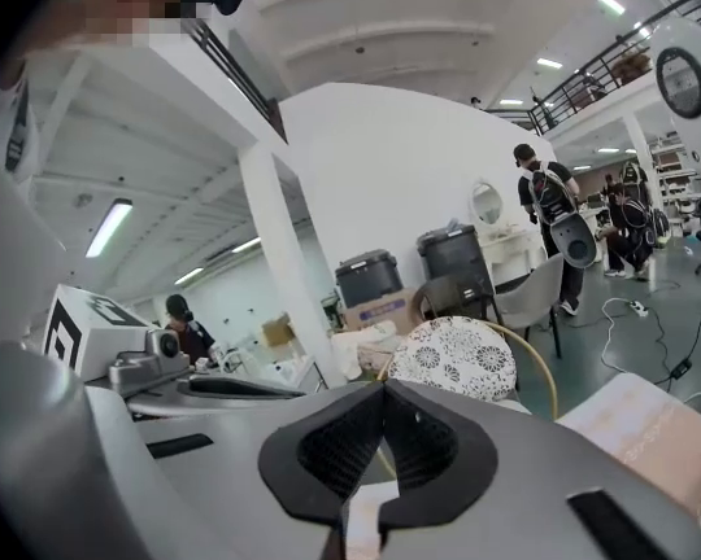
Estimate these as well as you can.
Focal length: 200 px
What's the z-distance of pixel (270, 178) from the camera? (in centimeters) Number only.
158.6
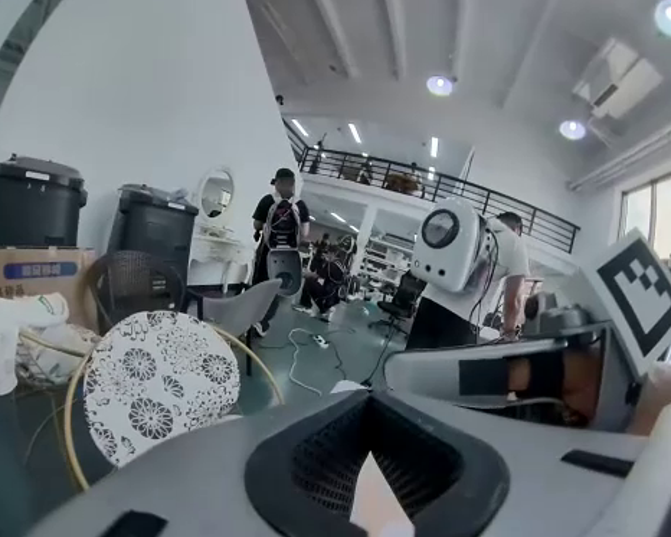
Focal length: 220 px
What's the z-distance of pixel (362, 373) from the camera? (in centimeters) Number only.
192.1
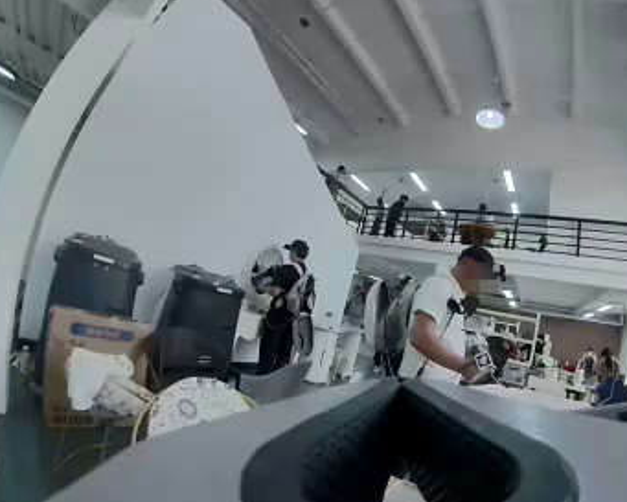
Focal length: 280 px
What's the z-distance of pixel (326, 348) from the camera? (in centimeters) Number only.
348.7
